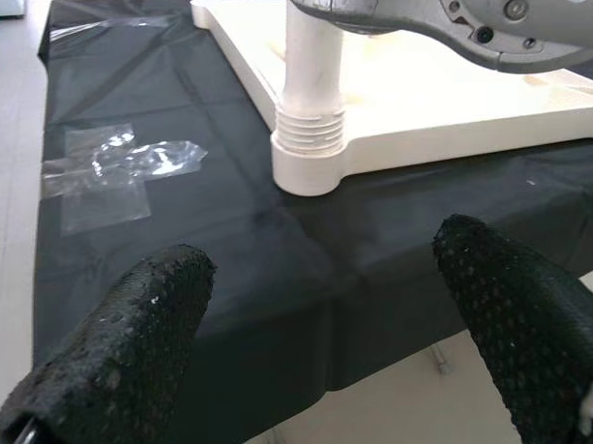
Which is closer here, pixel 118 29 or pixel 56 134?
pixel 56 134

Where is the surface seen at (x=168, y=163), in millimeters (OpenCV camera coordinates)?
(-111, -51, 346)

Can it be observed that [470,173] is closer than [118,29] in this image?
Yes

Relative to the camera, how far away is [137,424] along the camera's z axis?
63mm

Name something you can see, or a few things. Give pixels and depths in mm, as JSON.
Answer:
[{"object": "corner socket", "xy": [307, 149], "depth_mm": 291}]

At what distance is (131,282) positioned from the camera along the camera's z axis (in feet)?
0.244

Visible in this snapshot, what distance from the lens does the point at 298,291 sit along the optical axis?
252 millimetres

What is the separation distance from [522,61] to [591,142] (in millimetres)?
363

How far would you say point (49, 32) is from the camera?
24.64 inches

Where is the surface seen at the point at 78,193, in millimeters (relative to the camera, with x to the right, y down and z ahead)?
(-170, -22, 309)

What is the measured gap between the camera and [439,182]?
33.8 centimetres

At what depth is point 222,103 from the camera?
444 millimetres

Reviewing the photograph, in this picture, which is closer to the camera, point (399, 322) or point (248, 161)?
point (399, 322)

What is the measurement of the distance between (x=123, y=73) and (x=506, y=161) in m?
0.457

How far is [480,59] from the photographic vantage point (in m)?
0.141

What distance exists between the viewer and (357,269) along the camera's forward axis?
0.265 m

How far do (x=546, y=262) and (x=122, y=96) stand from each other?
0.472m

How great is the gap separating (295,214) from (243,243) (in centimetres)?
4.9
